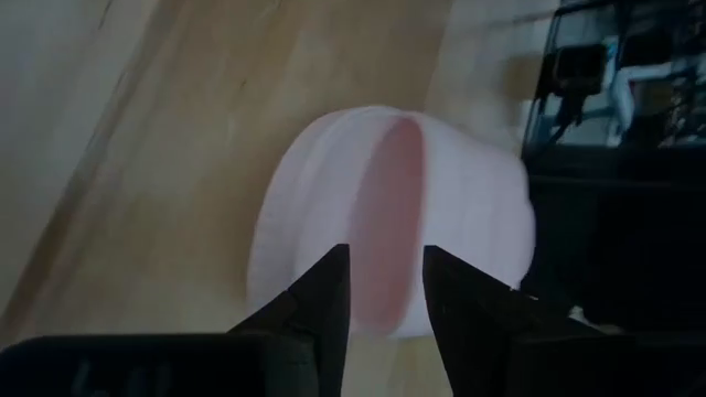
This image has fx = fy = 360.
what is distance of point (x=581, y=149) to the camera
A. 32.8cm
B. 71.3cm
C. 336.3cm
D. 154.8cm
A
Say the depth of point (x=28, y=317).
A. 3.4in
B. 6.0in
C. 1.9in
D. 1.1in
A
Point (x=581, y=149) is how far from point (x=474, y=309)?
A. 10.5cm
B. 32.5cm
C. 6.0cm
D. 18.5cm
B
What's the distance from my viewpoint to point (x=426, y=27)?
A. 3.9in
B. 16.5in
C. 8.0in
C
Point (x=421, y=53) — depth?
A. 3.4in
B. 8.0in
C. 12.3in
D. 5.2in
B
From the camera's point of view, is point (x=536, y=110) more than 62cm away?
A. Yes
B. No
B
